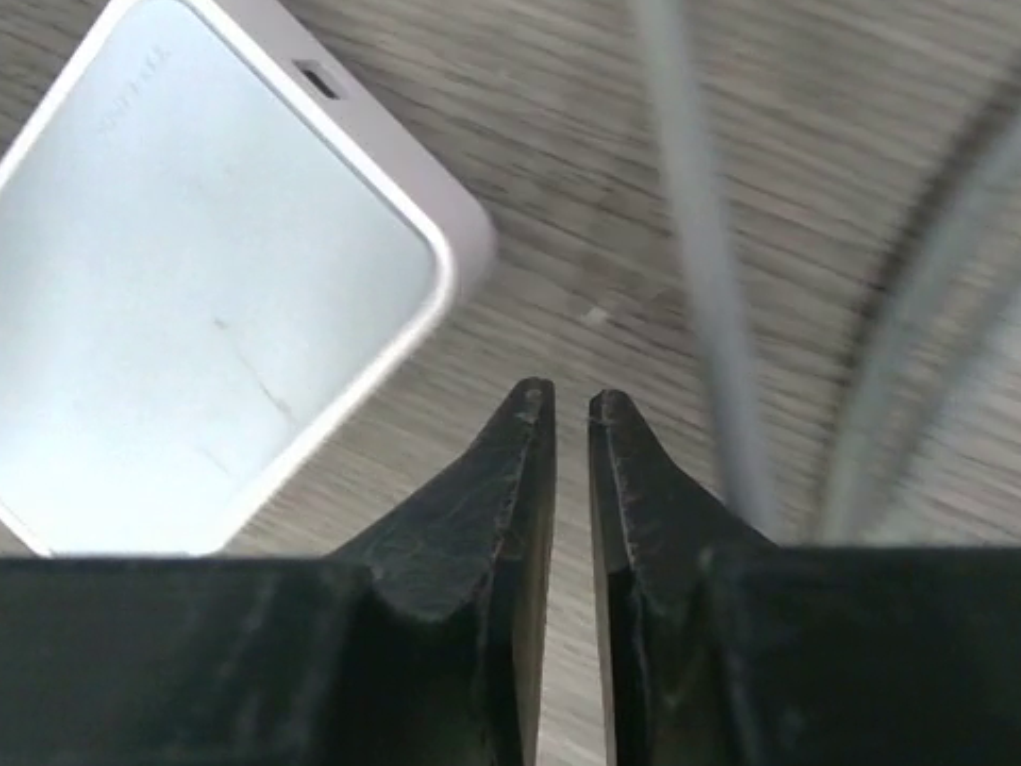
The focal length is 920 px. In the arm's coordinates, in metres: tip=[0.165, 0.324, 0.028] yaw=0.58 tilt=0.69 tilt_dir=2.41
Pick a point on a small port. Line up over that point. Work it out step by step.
Small port: at (320, 79)
Where the gripper would land: (587, 382)
Gap right in the image ≈ -0.038 m
Gap up in the image ≈ 0.053 m
Image right, in the arm's axes = (cos(yaw), sin(yaw)) = (cos(0.58), sin(0.58)) = (0.836, 0.548)
Image up, in the arm's axes = (-sin(yaw), cos(yaw)) = (-0.548, 0.836)
Move = gap right · image right + gap up · image up = -0.038 · (0.836, 0.548) + 0.053 · (-0.548, 0.836) = (-0.061, 0.023) m
Target = tip + move = (0.165, 0.324) + (-0.061, 0.023) = (0.104, 0.347) m
Length of the move = √((-0.061)² + 0.023²) = 0.065 m
Lined up already (within 0.02 m)? 0.065 ≥ 0.02, so no
